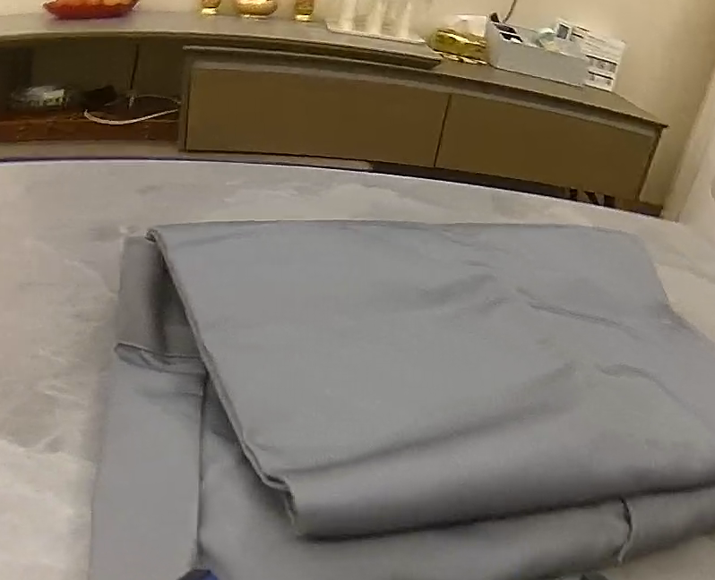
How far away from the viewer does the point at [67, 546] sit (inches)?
8.5

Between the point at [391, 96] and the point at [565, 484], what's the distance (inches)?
51.5

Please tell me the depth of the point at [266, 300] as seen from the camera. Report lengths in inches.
11.2

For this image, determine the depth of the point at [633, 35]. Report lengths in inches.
70.1

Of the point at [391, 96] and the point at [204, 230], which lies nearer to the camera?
point at [204, 230]

